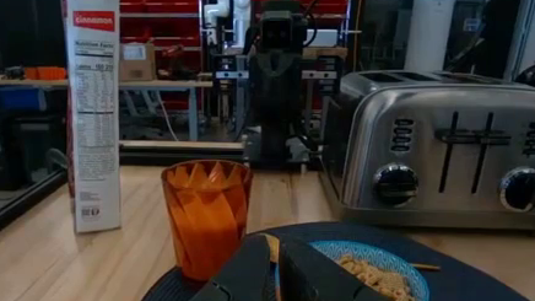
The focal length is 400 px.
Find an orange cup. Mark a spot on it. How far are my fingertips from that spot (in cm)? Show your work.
Where the fingertips would meet: at (280, 256), depth ≈ 11.0 cm
Orange cup: at (209, 230), depth ≈ 37.8 cm
Forward = object depth - fingertip depth = 37.8 - 11.0 = 26.8 cm
Right of the fingertips ≈ -4.2 cm
Down from the fingertips ≈ 2.2 cm
Straight-line distance = √(forward² + right² + down²) = √(26.8² + (-4.2)² + 2.2²) = 27.2 cm
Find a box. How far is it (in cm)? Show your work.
Pixel: (138, 53)
Opposite edges: (136, 44), (138, 80)
Size in pixels = √((138 - 136)² + (80 - 44)²) = 36 px
Actual size ≈ 25.9 cm
Distance from the camera = focal length · actual size / size in pixels = 400 · 25.9 / 36 = 287.8 cm
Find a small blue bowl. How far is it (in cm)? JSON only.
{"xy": [336, 245], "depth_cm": 38.4}
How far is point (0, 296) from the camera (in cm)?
39.3
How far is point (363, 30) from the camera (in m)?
5.21
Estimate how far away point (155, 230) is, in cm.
52.6
